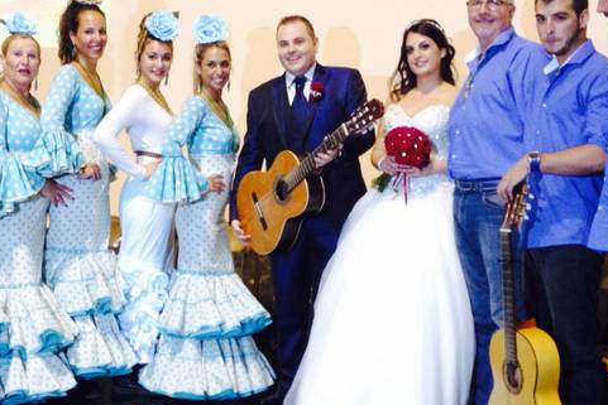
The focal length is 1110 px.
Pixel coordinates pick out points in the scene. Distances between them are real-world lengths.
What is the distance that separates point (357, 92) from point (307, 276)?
0.86m

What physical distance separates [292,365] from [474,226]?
52.8 inches

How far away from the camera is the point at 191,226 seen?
515cm

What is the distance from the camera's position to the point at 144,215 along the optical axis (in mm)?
5193

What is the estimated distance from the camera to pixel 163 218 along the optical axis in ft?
17.1

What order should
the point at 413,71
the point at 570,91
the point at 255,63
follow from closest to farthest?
the point at 570,91 → the point at 413,71 → the point at 255,63

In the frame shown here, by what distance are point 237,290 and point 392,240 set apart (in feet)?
3.51

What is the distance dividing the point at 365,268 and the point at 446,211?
15.4 inches

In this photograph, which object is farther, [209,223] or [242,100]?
[242,100]

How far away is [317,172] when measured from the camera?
15.4 ft

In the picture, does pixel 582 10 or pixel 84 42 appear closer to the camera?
pixel 582 10

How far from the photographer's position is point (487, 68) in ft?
14.0

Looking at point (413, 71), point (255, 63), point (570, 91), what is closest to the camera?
point (570, 91)

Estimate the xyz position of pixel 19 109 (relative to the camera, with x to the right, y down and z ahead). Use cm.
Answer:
(-123, -40, 480)

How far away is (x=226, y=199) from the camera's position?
522cm

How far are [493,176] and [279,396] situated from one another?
1.64 metres

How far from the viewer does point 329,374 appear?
4.35 meters

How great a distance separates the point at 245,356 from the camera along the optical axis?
5187 mm

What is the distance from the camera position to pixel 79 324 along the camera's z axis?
493 cm

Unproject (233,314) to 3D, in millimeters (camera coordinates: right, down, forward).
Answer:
(-324, 515, 5080)

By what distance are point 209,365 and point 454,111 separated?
165 cm

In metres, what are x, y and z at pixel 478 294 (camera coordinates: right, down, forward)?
(0.66, 0.35, 4.26)

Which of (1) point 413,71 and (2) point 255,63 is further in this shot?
(2) point 255,63
